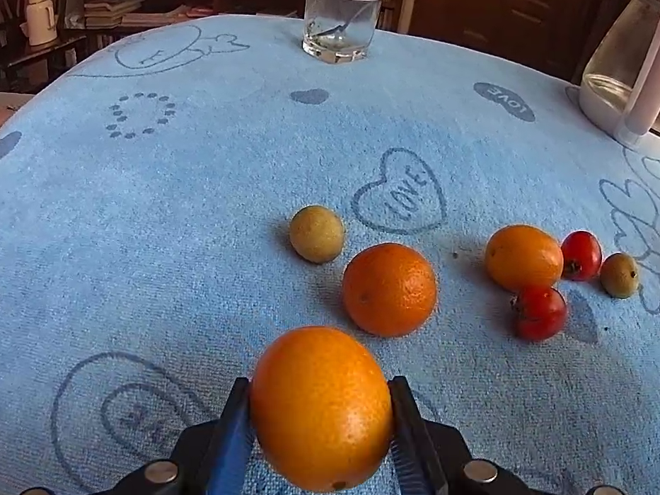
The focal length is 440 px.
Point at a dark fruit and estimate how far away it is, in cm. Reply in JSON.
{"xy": [581, 253], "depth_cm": 21.7}
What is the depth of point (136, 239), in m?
0.201
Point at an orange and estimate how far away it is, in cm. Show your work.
Location: (318, 390)
Endpoints: (252, 423), (388, 394)
Size in pixels = √((388 - 252)² + (423 - 394)²) = 139 px
True size ≈ 3.4 cm
Depth = focal length · true size / size in pixels = 440 · 3.4 / 139 = 10.8 cm
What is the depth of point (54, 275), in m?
0.178
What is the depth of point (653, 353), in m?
0.197
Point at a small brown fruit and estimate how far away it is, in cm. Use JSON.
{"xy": [617, 272], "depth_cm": 21.5}
